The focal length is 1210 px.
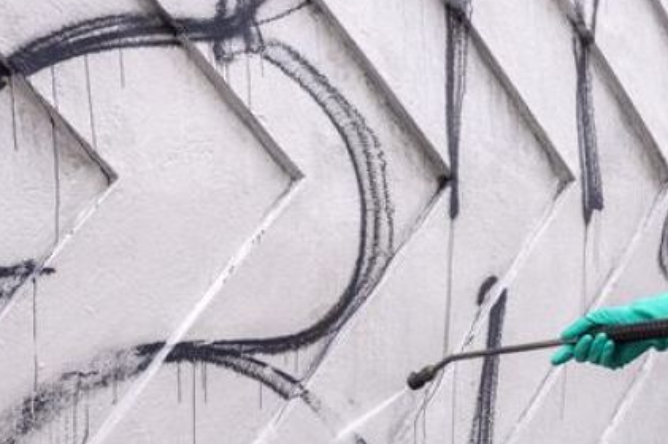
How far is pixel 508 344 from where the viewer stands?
115 inches

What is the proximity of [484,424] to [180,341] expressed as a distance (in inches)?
35.0

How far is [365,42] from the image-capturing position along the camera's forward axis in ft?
8.51

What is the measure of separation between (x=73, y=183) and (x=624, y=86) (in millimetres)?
1504

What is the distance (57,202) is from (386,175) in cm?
76

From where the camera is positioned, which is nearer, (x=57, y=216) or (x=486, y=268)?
(x=57, y=216)

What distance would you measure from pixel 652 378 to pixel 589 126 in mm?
743

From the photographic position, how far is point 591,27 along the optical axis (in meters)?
3.02

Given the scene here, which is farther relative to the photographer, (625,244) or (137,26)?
(625,244)

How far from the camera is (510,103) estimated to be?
288 cm

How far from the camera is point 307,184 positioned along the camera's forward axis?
253cm

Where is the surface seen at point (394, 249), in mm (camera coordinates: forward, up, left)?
(2706, -63, -135)

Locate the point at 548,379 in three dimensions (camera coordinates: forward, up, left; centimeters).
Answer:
(302, -40, -54)

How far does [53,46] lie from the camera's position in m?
2.21

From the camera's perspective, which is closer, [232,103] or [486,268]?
[232,103]

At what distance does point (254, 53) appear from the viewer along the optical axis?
2.44 m

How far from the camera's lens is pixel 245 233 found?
2475mm

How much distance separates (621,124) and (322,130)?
959 mm

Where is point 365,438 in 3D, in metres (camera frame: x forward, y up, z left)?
(2.68, -0.48, -0.07)

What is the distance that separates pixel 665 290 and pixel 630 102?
54cm

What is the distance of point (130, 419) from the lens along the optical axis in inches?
91.5
